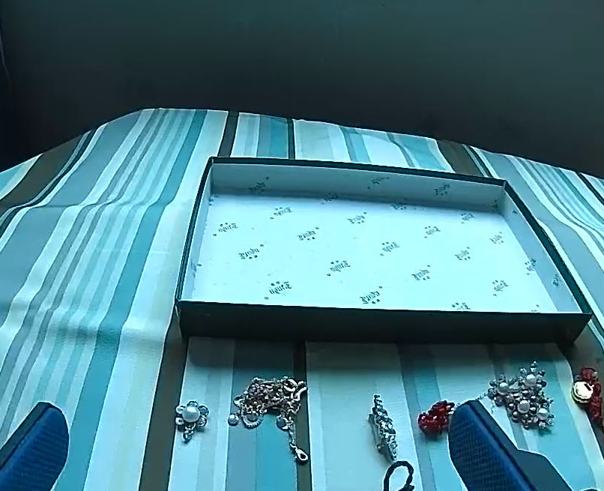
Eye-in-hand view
As for the spot at pixel (x=475, y=387) and the spot at pixel (x=78, y=101), the farther away is the spot at pixel (x=78, y=101).
The spot at pixel (x=475, y=387) and the spot at pixel (x=479, y=353) are 34 mm apart.
As the crow flies, the spot at pixel (x=221, y=410) to the spot at pixel (x=240, y=85) is 741 mm.
From where the picture was taken, the spot at pixel (x=212, y=29) is about 809 mm away.
